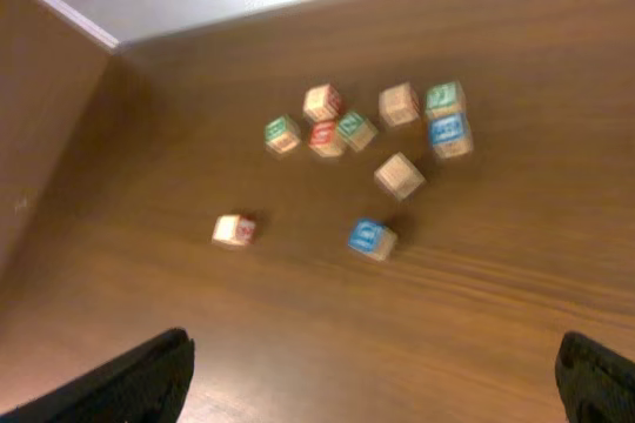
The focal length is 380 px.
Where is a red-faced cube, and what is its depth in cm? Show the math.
Pixel: (322, 105)
Edges: (305, 103), (341, 103)
Span in pixels = 341 - 305 = 36 px
Real span ≈ 4.7 cm
Depth = focal length × real span / span in pixels = 380 × 4.7 / 36 = 49.6 cm
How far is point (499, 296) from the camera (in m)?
0.33
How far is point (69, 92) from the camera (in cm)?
84.3
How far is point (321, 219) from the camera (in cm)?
45.1
